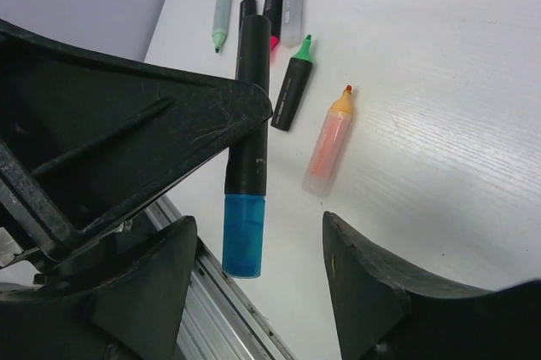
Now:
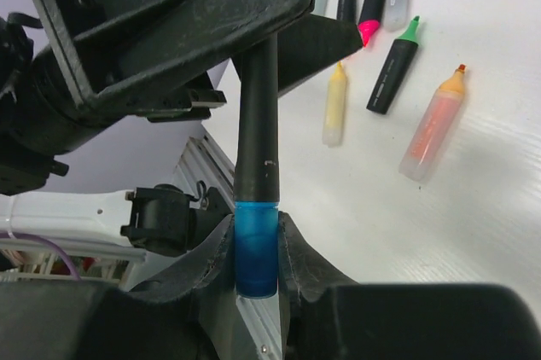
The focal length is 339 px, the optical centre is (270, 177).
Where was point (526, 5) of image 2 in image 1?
[396, 30]
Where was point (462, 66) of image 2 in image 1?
[349, 87]
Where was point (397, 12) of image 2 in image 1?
[292, 29]
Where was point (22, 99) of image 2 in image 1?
out of view
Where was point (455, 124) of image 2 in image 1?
[347, 142]
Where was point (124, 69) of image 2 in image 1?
moved
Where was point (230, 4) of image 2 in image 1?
moved
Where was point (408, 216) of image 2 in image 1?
[313, 230]
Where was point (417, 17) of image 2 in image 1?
[309, 36]
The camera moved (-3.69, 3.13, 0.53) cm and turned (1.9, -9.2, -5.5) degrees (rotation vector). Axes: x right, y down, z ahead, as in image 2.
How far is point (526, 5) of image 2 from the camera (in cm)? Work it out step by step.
Same point in image 1: (396, 30)
Lens distortion: small
With the camera's turn undone = (396, 30) rotated by (-1.9, 9.2, 5.5) degrees = (475, 48)
Disparity in x = 475 - 526 = -51 px
Pixels from centre = 475 - 270 = 205 px
Depth = (focal length × move right - pixels from centre × move ahead) / disparity = (339 × (-3.69) - 205 × 0.53) / (-51) = (-1250.91 - 108.65) / (-51) = -1359.56 / (-51) = 26.7 cm
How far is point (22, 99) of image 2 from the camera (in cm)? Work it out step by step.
Same point in image 1: out of view, so can't triangulate
Depth by eye ≈ 19.5 cm
